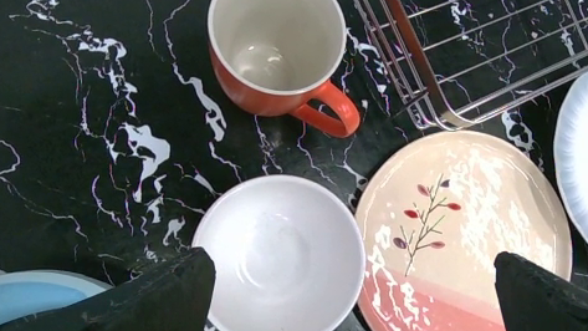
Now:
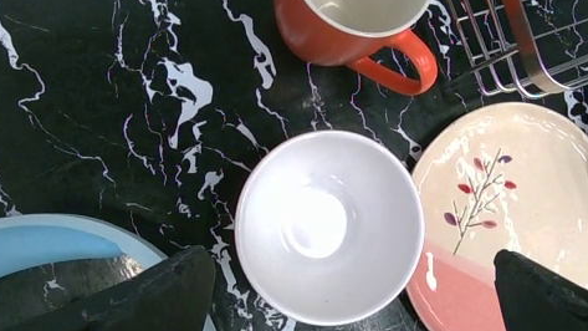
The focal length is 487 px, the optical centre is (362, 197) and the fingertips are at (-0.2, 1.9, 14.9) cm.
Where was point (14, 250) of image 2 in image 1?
out of view
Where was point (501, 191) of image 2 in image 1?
[446, 212]
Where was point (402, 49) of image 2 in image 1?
[324, 100]
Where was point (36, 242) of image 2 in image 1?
[18, 296]
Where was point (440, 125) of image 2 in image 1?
[383, 157]
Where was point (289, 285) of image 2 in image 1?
[247, 318]
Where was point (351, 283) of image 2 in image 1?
[304, 310]
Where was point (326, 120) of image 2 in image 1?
[276, 163]
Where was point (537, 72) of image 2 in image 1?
[446, 111]
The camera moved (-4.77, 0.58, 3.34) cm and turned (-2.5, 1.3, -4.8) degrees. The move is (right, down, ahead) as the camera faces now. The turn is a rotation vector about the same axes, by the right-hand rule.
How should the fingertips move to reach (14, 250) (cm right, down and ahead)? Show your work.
Same point in image 1: out of view, so can't triangulate
Depth by eye ~ 25.4 cm
Right of the camera ~ -18.4 cm
Down from the camera ~ 2.8 cm
Offset = (right, down, depth) - fingertips = (-18.4, 2.8, 25.4) - (-0.2, 1.9, 14.9) = (-18.2, 0.9, 10.5) cm
If I closed now, would that point be between the fingertips? no
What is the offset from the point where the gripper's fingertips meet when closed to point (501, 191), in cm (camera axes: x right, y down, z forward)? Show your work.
Same point in image 1: (446, 212)
Lens distortion: small
Without the rotation = (446, 212) rotated by (2.5, -1.3, 4.8) degrees = (434, 197)
Disparity in x = 434 - 501 = -67 px
Pixels from centre = 434 - 362 = 72 px
Depth = (focal length * move right - pixels from centre * move ahead) / disparity = (487 * (-4.77) - 72 * 3.34) / (-67) = (-2322.99 - 240.48) / (-67) = -2563.47 / (-67) = 38.3 cm
Right of the camera = (x - centre x) * depth / focal length = (501 - 362) * 38.3 / 487 = 10.9 cm
Down from the camera = (y - centre y) * depth / focal length = (191 - 197) * 38.3 / 487 = -0.5 cm
Offset = (right, down, depth) - fingertips = (10.9, -0.5, 38.3) - (-0.2, 1.9, 14.9) = (11.1, -2.4, 23.4) cm
If I closed now, would that point be between the fingertips? no
